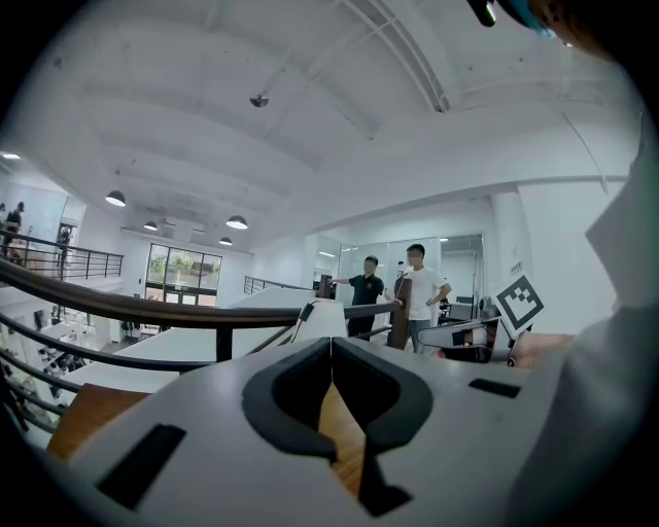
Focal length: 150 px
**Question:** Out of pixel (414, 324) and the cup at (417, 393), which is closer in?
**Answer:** No cup in this image

**Question:** Find the depth of pixel (388, 202). Give it in metres. Number only.
**Answer:** 1.8

**Question:** If you stretched a string from the lamp at (325, 320) straight to pixel (340, 170), how long would it be? Give it in metres. Number only.
**Answer:** 2.7

**Question:** Is the separation between pixel (425, 223) and the camera under 6.4 m? True or false?
**Answer:** True

